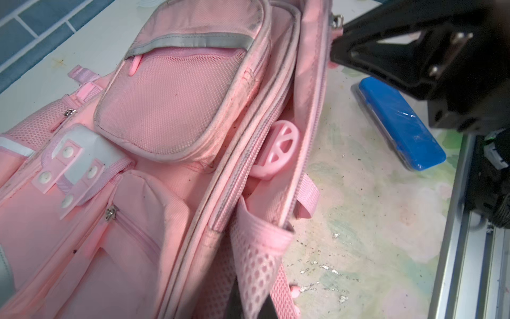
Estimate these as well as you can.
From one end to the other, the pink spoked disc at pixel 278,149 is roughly 3.3 cm.
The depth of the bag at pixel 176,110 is 14.3 cm.
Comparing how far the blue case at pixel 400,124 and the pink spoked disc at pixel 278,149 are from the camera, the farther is the blue case.
